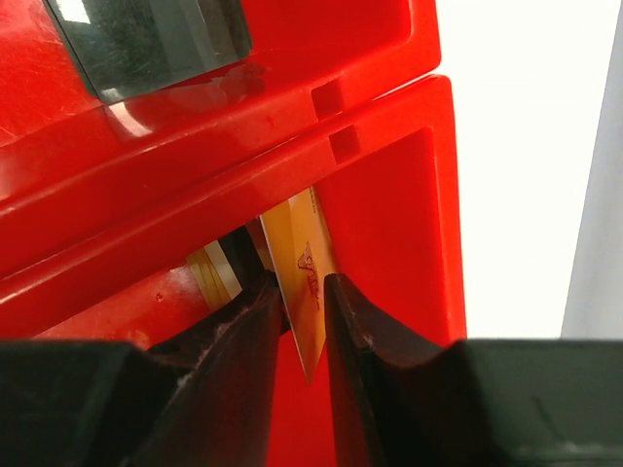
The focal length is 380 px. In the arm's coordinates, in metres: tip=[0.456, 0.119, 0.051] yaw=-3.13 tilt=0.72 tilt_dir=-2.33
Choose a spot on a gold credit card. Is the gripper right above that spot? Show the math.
Gold credit card: at (297, 237)
Where the gripper would land: (302, 278)
Gap right in the picture: about -0.006 m
Gap up in the picture: about 0.020 m
Picture right, in the arm's axes = (cos(yaw), sin(yaw)) = (cos(-3.13), sin(-3.13)) = (-1.000, -0.012)
Picture up, in the arm's axes = (-sin(yaw), cos(yaw)) = (0.012, -1.000)
Move = gap right * picture right + gap up * picture up = -0.006 * (-1.000, -0.012) + 0.020 * (0.012, -1.000) = (0.006, -0.020) m
New position = tip + move = (0.456, 0.119) + (0.006, -0.020) = (0.462, 0.099) m
Distance to move = sqrt(0.006^2 + (-0.020)^2) = 0.021 m
Lined up (within 0.02 m)? 0.021 >= 0.02, so no
